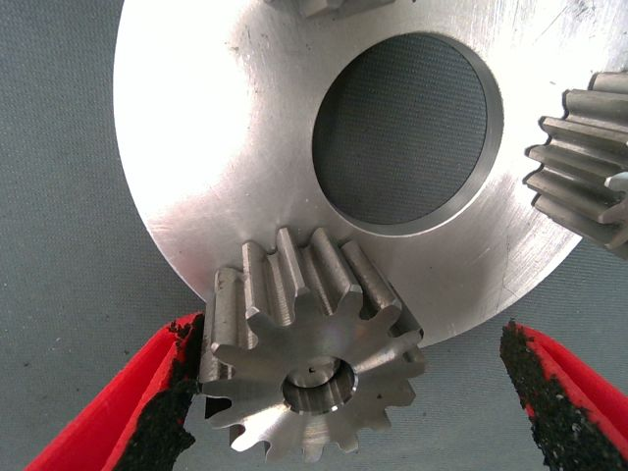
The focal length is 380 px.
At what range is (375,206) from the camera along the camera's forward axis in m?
0.11

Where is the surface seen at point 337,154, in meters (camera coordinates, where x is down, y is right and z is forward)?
(-0.022, 0.004, 0.097)

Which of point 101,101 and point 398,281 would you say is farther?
point 398,281

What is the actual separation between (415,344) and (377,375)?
0.036 ft

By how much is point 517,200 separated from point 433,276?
0.03m

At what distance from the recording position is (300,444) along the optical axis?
0.09m

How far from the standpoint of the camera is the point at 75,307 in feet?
0.34

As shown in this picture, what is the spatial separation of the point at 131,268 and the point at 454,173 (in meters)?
0.09

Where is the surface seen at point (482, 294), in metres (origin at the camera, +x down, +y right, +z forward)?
(0.017, 0.051, 0.120)

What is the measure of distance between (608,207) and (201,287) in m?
0.10

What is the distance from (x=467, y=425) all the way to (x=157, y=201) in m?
0.16

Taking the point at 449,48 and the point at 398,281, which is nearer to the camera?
the point at 449,48

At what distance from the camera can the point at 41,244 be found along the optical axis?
9.3cm

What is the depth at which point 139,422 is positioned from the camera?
6.5cm

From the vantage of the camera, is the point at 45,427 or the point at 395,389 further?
the point at 45,427

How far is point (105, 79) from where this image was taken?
7.9 cm

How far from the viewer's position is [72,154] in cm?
8.5

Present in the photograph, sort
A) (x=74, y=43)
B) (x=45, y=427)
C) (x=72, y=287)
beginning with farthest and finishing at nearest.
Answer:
(x=45, y=427), (x=72, y=287), (x=74, y=43)

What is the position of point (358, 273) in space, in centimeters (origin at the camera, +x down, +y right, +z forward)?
(0.7, 0.9, 8.8)

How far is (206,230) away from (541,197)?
89mm

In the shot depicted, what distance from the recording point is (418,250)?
108mm

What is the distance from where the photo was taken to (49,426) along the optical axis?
12.0 cm

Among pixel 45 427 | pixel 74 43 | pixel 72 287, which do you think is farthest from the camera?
pixel 45 427
